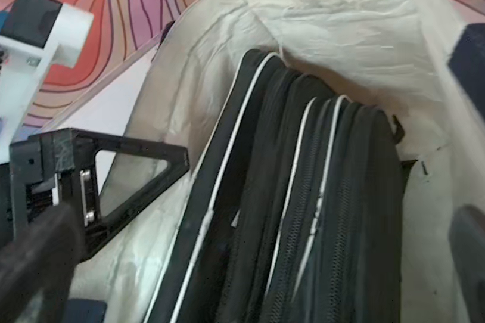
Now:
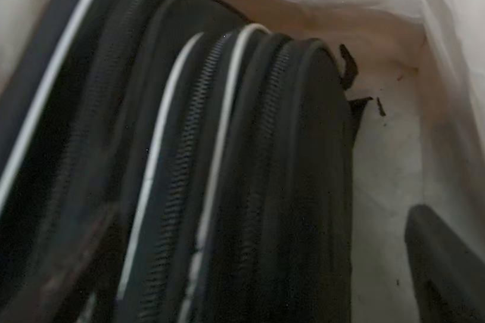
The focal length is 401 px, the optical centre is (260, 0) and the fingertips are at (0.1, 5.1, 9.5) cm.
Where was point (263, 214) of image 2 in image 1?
[352, 182]
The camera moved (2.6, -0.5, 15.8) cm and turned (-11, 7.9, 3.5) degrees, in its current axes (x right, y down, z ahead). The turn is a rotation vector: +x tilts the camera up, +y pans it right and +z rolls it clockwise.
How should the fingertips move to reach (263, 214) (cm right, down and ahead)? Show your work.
Match in image 1: (352, 182)
Lens distortion: small, but non-square pixels can throw off triangulation
Depth ≈ 13.1 cm
Right of the camera ≈ 0.1 cm
Down from the camera ≈ 6.5 cm
From the fingertips = (right, down, depth) - fingertips = (0.1, 6.5, 13.1) - (0.1, 5.1, 9.5) = (0.0, 1.4, 3.6) cm
Between the fingers? no
